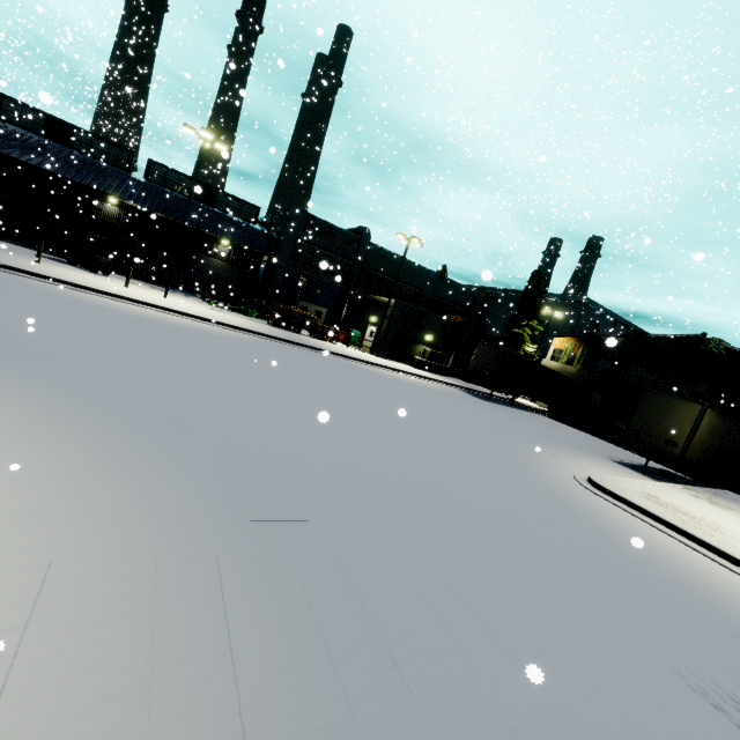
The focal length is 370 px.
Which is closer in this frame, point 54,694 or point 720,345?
point 54,694

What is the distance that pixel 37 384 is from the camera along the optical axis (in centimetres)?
656

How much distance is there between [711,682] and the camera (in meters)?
4.61

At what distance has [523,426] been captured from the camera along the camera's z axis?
21.2 m

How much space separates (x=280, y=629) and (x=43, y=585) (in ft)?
6.52

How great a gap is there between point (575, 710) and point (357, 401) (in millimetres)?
10440

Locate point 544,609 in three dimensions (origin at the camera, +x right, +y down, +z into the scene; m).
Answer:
(2.33, 3.22, 4.96)

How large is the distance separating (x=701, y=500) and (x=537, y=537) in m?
13.4

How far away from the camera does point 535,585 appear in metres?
5.45

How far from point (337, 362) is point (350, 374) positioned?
9.22 ft

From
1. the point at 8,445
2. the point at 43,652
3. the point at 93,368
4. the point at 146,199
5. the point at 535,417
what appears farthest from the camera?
the point at 146,199

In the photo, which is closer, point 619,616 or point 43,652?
point 43,652

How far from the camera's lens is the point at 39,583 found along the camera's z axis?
3051 mm

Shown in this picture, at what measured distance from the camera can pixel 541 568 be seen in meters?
6.01

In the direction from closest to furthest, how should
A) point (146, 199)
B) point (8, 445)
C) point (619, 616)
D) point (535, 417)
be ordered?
point (8, 445) → point (619, 616) → point (535, 417) → point (146, 199)

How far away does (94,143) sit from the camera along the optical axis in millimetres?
33219

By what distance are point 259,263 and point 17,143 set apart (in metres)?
19.4

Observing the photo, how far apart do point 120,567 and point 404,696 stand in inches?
110

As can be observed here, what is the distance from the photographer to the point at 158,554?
3.75 metres

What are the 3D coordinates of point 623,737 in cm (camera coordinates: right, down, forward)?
(236, 342, 345)

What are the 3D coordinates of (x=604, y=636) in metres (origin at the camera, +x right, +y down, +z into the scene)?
(3.05, 3.47, 4.82)

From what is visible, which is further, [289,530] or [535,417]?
[535,417]

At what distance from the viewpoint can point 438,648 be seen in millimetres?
3738
